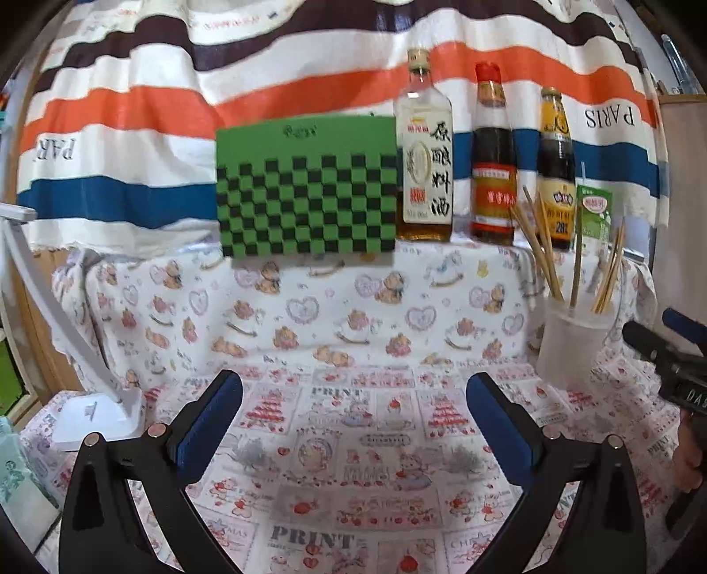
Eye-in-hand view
(1) Using depth, how far is the point at x=179, y=92 from the point at x=484, y=122? (Unit: millimeters) A rough figure will do.
Solution: 387
(2) Can you tell how far the point at x=431, y=301 is from the camera? (Unit: millimeters) A rough figure will do.
Solution: 298
(3) From where this photo was taken, how far away is the point at x=572, y=280? (Unit: millimeters) A rough figure will do.
Solution: 284
(4) In three-dimensional space, how far apart are the point at x=497, y=261 and the point at x=204, y=383? (Unit: millimeters) A rough figure will do.
Solution: 382
(5) How much distance separates the camera from the point at x=179, y=92? (Unit: millimeters) A rough figure will do.
Solution: 213
(6) Could you estimate how far the point at x=497, y=261 is from the camera? (Unit: millimeters) A rough figure will do.
Solution: 280
(7) At what distance from the camera does the point at x=484, y=122 appear? (Unit: millimeters) A rough figure will do.
Solution: 265
